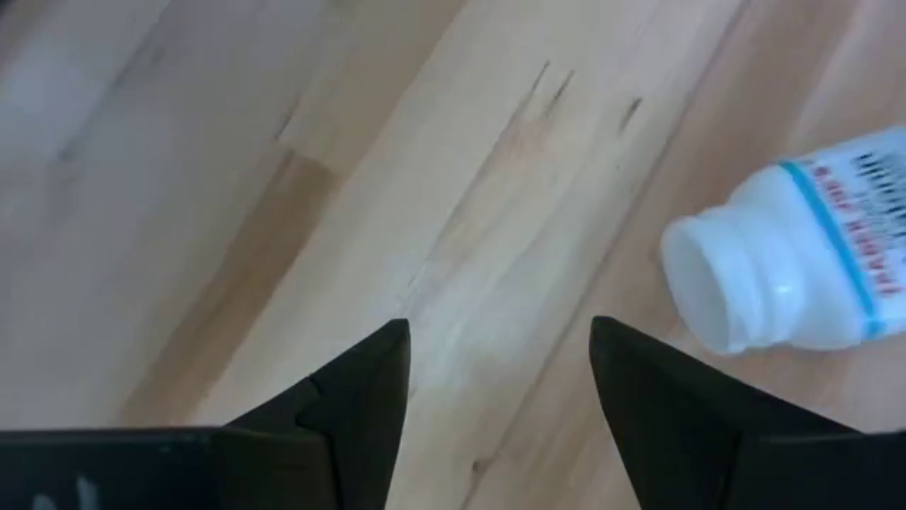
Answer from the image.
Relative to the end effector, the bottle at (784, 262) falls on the right.
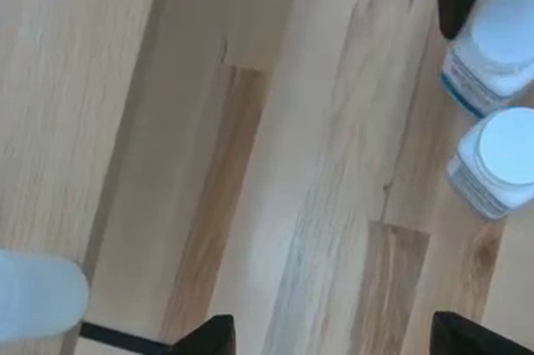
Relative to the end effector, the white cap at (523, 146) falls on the right.
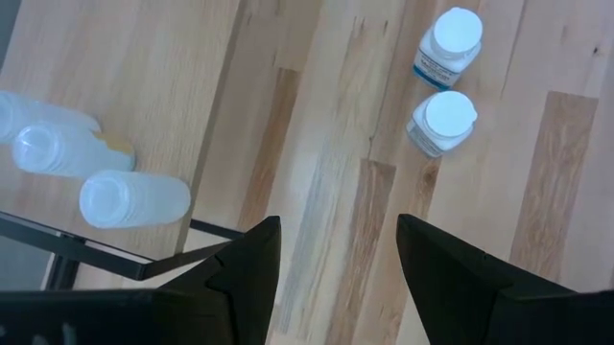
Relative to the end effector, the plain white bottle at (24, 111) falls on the left.
